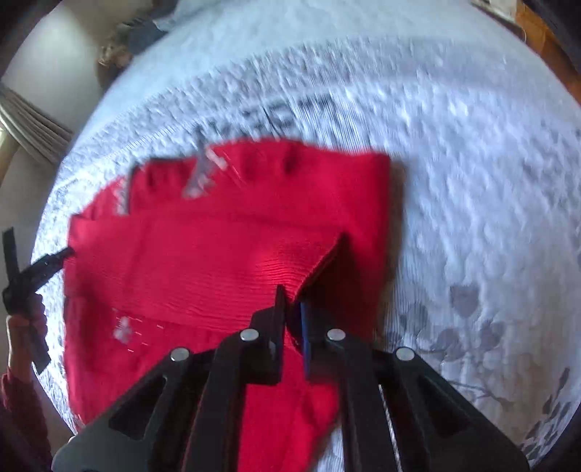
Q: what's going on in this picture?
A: a black gripper is reaching down to a red garment lying on a bed with a pale blue and white patterned cover, and part of another black gripper and a hand show at the left edge.
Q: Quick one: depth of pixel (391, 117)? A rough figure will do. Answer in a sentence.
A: Measured from the camera, pixel (391, 117) is 175mm away.
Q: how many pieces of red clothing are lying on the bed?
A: there's one.
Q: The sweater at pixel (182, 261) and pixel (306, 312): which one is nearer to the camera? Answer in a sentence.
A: Out of the sweater at pixel (182, 261) and pixel (306, 312), closest to the camera is pixel (306, 312).
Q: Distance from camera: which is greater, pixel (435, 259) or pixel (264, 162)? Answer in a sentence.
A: Between pixel (435, 259) and pixel (264, 162), the more distant from the lens is pixel (264, 162).
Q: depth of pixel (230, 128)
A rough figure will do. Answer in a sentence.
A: Pixel (230, 128) appears at a camera distance of 239mm.
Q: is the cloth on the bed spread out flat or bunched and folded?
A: it's partly folded over, with a bunched-up bit near the gripper.
